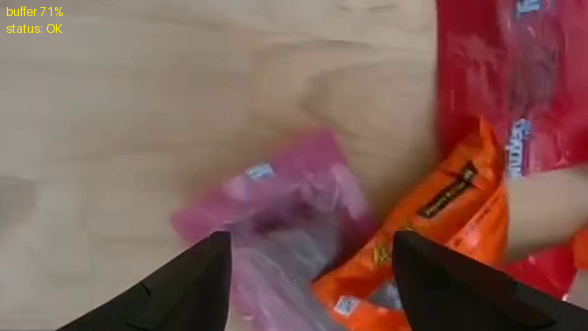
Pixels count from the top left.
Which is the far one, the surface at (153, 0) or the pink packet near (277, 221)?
pink packet near (277, 221)
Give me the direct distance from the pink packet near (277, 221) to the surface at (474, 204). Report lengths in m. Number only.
0.061
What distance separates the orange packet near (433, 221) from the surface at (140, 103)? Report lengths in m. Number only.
0.095
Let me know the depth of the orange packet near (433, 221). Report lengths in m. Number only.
0.126
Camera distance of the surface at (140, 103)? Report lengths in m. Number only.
0.117
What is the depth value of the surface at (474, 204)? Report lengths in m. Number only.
0.126
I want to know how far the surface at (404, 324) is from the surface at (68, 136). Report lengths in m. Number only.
0.121
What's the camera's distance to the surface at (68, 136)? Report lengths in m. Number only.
0.116
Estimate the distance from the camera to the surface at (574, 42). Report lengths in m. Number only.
0.131
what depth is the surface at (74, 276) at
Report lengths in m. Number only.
0.130
